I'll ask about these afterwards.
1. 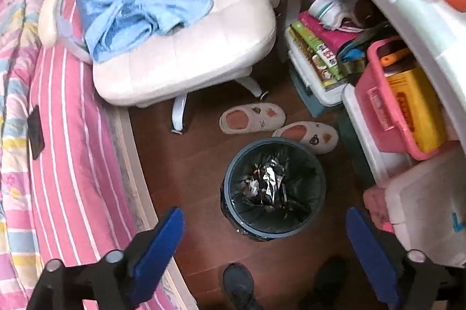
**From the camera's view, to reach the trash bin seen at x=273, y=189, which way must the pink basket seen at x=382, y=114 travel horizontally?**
Left

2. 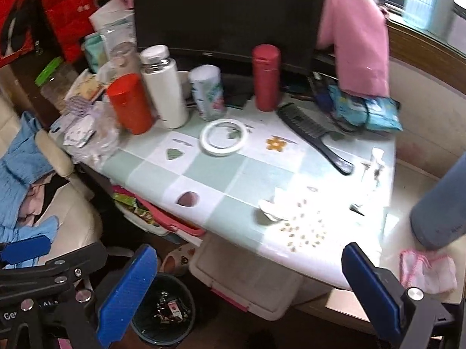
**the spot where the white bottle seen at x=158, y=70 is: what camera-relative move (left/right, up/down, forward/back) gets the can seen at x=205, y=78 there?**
Left 89 mm; up 9 mm; back 40 mm

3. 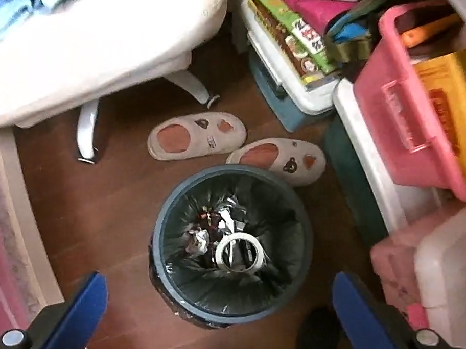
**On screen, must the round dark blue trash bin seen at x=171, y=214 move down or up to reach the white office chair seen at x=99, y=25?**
Up

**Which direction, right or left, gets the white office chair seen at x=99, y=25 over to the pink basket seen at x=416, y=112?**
Right

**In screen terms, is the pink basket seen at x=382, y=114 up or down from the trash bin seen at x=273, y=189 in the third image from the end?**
Up

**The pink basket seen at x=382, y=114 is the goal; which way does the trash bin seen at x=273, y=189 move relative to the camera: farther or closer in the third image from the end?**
Closer

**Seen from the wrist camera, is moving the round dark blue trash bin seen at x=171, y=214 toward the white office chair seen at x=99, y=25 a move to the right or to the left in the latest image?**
Left

